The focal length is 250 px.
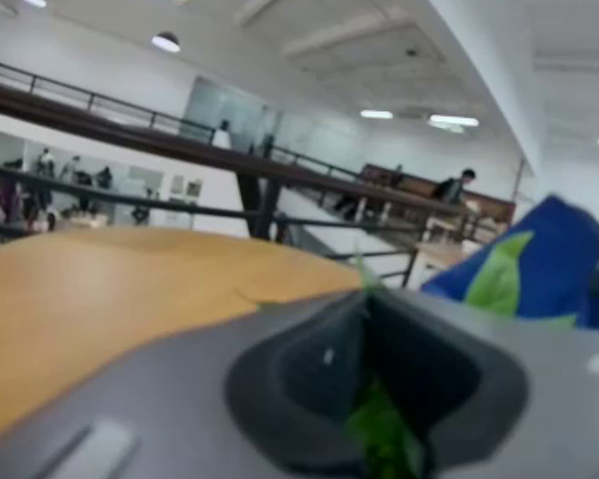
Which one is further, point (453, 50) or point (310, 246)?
point (310, 246)

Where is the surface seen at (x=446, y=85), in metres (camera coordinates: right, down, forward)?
(2.987, -3.116, 3.892)

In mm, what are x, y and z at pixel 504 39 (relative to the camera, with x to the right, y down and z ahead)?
(1952, -1882, 1363)

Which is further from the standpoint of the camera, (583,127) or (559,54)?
(583,127)

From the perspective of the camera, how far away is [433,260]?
122.1cm

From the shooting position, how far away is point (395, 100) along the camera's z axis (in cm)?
581.0

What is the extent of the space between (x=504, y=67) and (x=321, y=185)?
7.876 ft

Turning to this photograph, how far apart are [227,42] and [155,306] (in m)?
6.788

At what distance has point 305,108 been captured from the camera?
6.771 metres

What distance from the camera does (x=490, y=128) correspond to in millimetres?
4434

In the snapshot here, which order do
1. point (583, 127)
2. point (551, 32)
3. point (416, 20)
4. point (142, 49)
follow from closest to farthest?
point (416, 20), point (551, 32), point (583, 127), point (142, 49)

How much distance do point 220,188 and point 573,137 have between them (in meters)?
7.614

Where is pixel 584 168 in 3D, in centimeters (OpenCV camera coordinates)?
(585.1, -103.9, 297.5)

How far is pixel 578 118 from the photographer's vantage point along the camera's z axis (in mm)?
2549

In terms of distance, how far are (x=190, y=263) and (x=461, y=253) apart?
1.379 meters

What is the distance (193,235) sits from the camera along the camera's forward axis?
2.549 feet

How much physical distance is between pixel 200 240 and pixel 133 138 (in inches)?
14.83

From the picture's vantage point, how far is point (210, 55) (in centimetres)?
500.3

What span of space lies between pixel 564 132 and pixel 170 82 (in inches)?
360.95

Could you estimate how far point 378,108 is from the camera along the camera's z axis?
620.7 centimetres

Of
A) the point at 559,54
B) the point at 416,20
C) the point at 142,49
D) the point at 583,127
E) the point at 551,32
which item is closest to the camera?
the point at 416,20

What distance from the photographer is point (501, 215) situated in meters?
4.483

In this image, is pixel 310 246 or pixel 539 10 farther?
pixel 310 246
